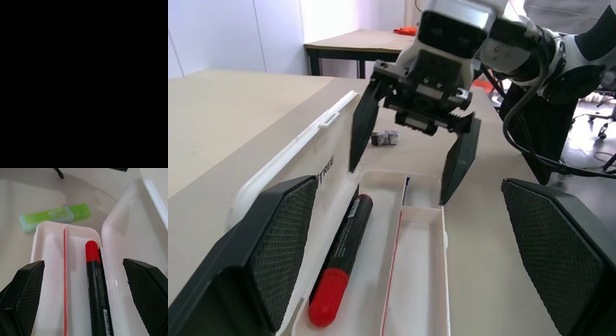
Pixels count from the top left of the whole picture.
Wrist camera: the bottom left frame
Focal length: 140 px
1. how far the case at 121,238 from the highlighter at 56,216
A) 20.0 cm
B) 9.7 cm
B)
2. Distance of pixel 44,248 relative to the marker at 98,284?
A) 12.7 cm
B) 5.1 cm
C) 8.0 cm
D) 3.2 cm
C)
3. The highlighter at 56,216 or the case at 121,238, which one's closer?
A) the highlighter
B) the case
B)
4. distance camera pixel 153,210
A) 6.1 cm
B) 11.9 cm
B)
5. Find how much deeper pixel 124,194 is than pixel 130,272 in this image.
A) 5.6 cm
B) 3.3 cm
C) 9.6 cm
A)
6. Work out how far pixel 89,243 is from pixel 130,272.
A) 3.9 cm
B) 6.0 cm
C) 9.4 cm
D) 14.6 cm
C)
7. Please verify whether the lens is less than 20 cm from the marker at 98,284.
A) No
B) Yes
B)
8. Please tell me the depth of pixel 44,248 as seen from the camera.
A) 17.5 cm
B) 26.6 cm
A)
